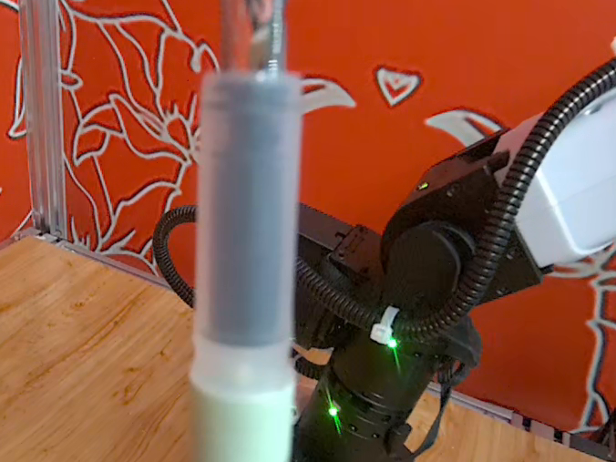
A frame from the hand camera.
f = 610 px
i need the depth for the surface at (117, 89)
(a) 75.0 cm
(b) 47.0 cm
a
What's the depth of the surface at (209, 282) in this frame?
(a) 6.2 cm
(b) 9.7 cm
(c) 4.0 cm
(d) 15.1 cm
a
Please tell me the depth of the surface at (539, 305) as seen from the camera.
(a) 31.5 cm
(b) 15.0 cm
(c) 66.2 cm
c
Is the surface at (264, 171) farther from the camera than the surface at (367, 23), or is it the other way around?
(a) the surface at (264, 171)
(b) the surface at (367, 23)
b
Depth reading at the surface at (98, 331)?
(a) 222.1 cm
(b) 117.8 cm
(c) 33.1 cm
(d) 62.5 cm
d
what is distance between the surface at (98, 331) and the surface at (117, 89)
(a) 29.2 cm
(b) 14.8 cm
a
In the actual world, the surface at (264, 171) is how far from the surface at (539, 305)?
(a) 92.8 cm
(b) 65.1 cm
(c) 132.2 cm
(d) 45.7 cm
b
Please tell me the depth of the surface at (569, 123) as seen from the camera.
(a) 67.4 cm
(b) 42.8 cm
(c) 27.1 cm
c
